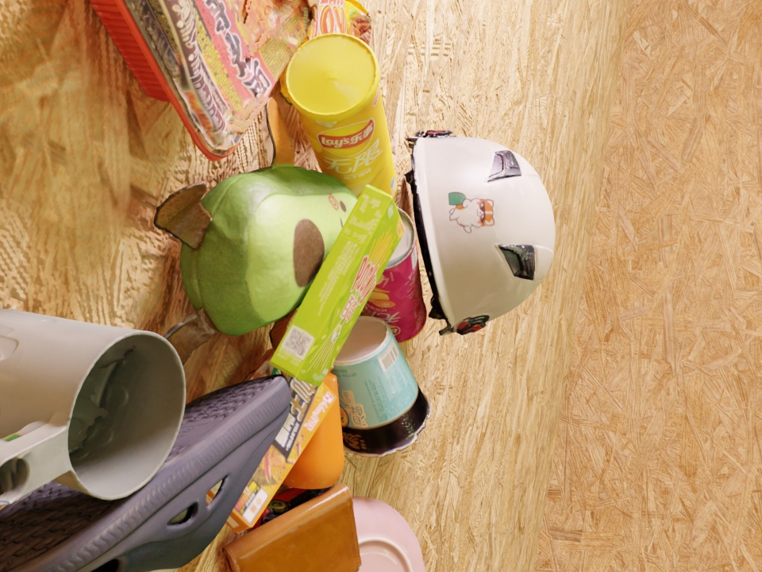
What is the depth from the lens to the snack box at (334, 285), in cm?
58.2
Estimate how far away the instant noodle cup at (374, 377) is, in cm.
77.2
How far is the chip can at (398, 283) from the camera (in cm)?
76.0
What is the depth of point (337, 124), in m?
0.598
